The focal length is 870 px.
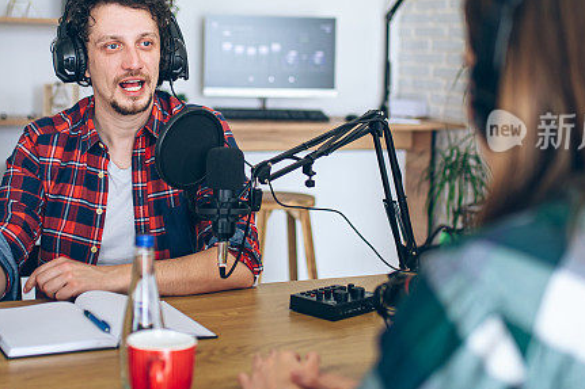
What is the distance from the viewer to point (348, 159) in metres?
4.53

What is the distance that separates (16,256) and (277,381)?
950mm

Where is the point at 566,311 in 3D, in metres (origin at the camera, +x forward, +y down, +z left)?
(0.74, 0.10, -0.23)

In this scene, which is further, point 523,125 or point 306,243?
point 306,243

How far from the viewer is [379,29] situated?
4.64m

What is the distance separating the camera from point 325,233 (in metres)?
4.56

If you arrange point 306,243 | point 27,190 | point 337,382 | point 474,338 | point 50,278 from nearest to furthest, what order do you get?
point 474,338 → point 337,382 → point 50,278 → point 27,190 → point 306,243

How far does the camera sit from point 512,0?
0.80 m

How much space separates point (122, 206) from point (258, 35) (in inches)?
89.2

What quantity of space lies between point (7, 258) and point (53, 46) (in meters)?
0.56

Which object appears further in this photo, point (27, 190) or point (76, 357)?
point (27, 190)

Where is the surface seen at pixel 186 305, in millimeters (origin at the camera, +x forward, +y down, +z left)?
(1654, 209, 200)

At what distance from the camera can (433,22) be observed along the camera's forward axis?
4447 mm

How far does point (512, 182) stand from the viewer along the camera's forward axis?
856 millimetres

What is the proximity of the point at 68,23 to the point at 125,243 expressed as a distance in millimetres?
551

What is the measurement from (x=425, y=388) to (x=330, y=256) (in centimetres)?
382

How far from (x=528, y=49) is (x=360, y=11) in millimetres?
3862

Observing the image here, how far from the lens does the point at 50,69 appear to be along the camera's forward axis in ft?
12.8

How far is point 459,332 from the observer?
739 mm

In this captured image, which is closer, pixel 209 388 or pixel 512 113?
pixel 512 113

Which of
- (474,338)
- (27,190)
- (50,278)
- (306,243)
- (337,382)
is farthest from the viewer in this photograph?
(306,243)

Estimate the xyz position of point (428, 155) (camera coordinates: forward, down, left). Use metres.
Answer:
(4.37, -0.20, -0.67)

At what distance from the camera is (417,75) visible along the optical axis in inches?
180
